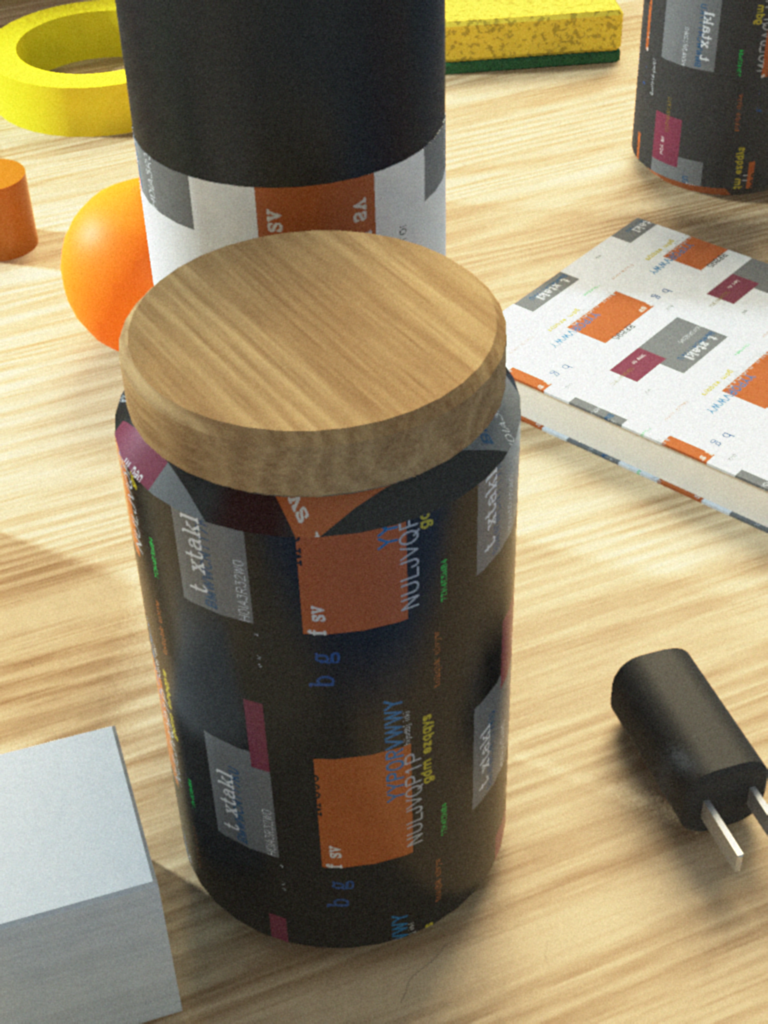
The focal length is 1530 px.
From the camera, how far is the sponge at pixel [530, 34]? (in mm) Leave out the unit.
739
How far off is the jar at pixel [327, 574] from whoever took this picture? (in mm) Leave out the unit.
284
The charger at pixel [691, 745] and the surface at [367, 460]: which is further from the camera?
charger at pixel [691, 745]
